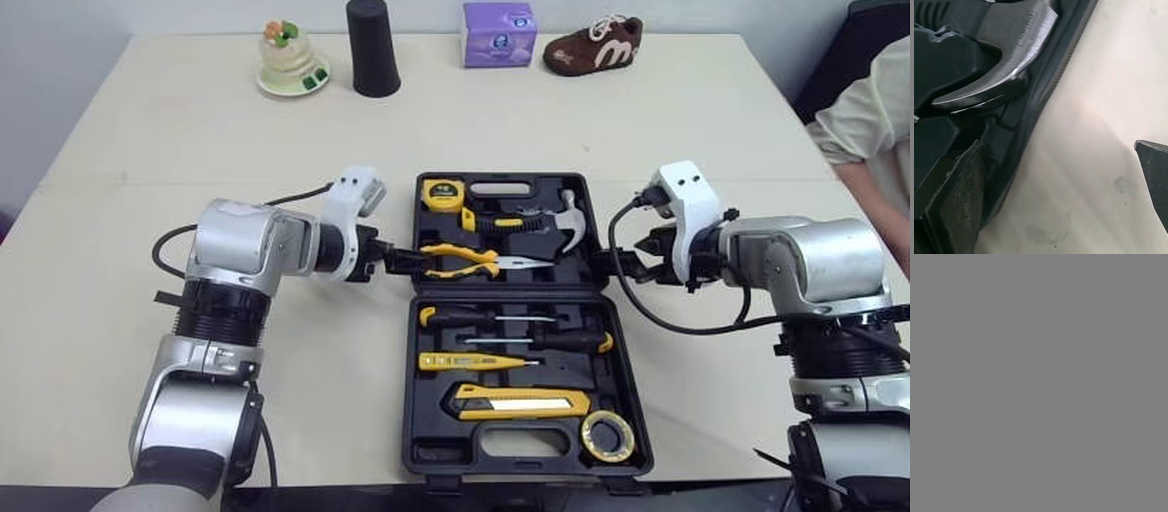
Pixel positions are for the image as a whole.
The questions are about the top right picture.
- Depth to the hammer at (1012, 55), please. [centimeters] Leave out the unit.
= 10.7
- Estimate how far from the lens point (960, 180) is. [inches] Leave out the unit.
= 2.6
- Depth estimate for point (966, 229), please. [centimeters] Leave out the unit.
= 6.9
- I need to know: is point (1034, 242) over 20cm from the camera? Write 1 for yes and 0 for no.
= 0
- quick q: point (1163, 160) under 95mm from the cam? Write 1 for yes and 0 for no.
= 1
